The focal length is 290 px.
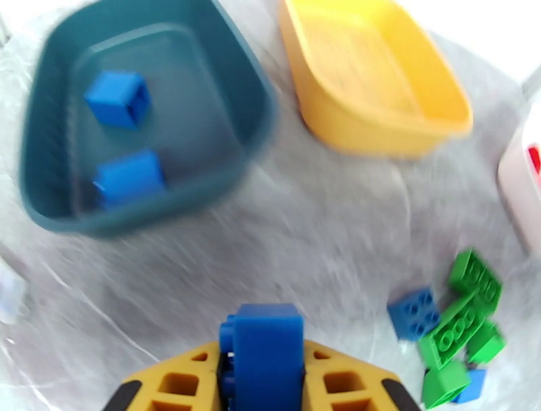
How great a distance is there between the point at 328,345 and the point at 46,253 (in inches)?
8.47

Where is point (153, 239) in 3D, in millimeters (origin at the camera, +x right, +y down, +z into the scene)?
(-73, 19, 181)

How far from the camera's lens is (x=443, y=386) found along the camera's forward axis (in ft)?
0.464

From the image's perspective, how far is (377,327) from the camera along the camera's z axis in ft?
0.590

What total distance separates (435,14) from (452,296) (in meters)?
0.470

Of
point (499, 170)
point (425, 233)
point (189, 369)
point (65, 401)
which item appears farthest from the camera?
point (499, 170)

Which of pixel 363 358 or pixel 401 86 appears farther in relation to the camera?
pixel 401 86

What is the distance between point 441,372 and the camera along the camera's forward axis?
15.2 centimetres

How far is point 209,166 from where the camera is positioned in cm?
20.0

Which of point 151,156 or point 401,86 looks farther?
point 401,86

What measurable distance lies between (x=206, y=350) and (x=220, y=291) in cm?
9.7

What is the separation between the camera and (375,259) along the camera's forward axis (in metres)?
0.197

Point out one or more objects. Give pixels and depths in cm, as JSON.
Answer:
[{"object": "yellow tub", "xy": [406, 129], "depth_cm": 16.5}, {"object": "dark teal tub", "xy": [40, 197], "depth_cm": 13.0}, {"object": "blue lego", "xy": [262, 339], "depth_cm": 7.0}]

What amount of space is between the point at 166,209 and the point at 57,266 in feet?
0.353

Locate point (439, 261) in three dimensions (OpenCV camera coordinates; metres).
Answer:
(0.152, 0.042, 0.204)

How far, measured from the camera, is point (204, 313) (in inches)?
6.69

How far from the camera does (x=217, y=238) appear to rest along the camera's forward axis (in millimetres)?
187

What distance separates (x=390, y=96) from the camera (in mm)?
255
